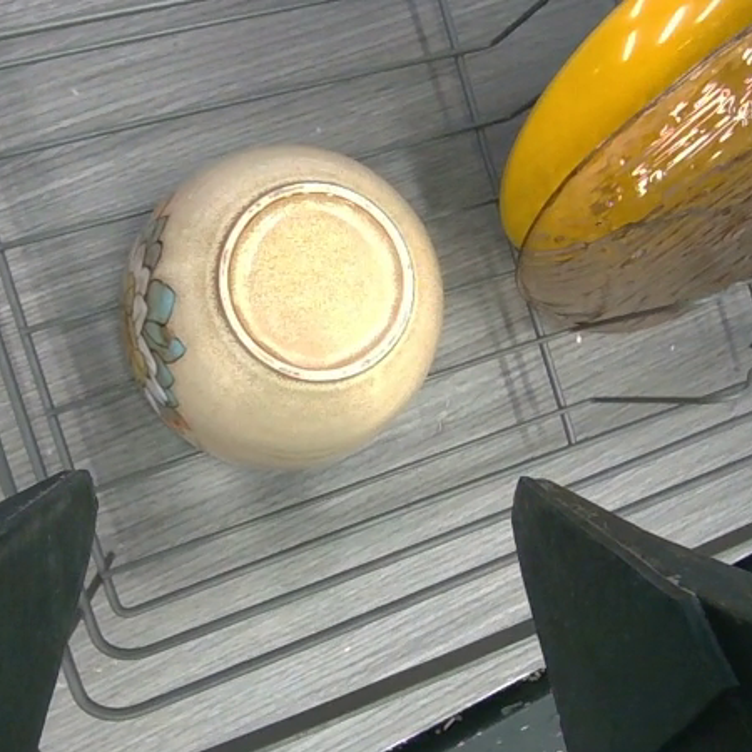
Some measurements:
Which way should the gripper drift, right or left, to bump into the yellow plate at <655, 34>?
Right
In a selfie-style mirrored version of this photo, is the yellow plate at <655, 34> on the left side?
Yes
